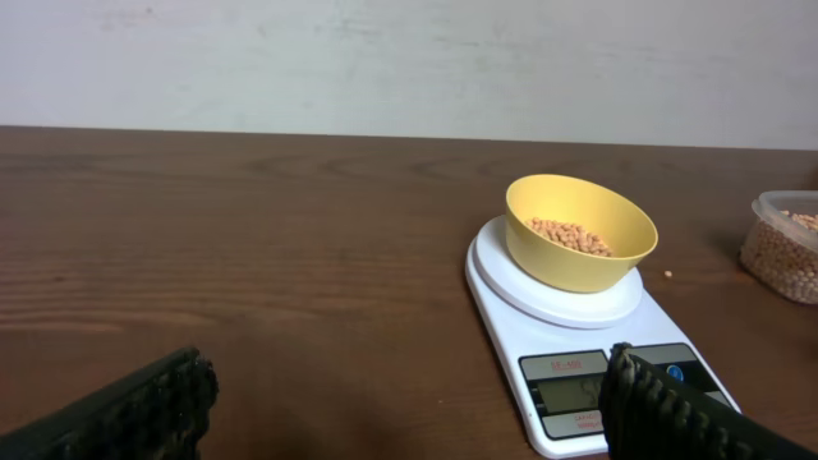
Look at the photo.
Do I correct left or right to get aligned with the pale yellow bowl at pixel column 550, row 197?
It's right for the pale yellow bowl at pixel column 550, row 197.
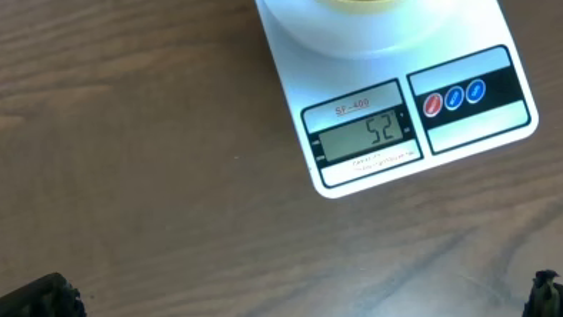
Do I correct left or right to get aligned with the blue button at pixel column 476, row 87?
It's right for the blue button at pixel column 476, row 87.
